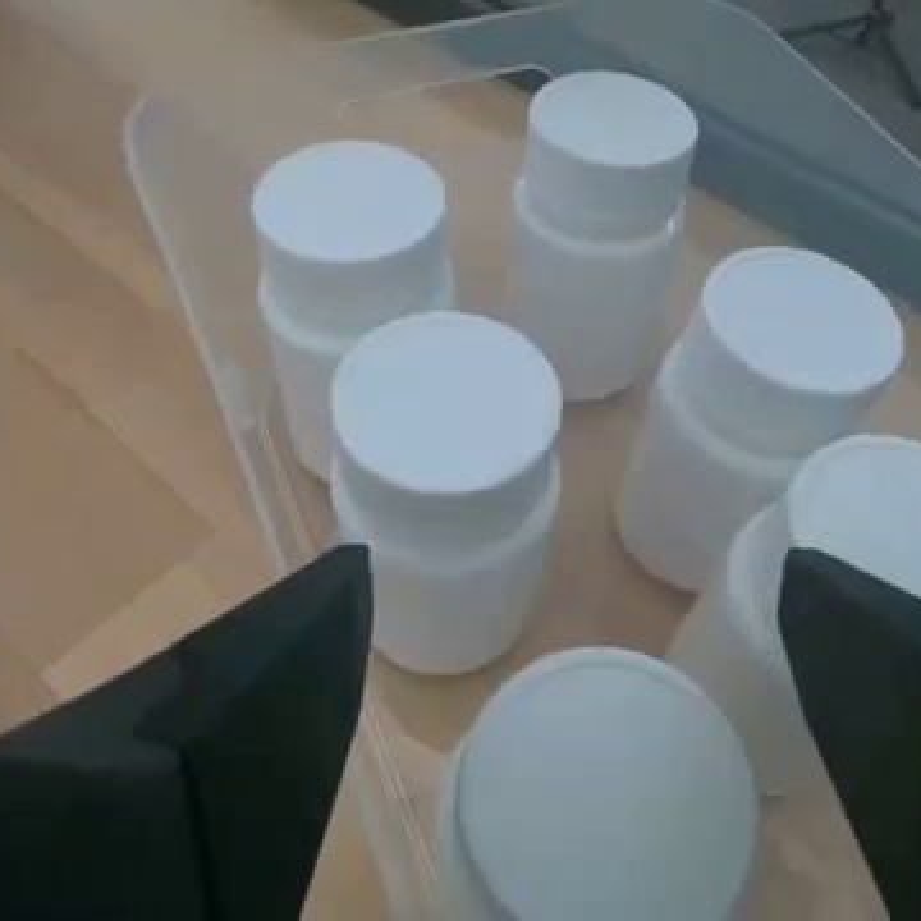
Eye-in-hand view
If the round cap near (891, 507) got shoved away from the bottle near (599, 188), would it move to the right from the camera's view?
yes
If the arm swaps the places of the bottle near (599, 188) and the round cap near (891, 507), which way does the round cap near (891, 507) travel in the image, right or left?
left
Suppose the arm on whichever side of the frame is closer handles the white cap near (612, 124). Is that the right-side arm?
yes
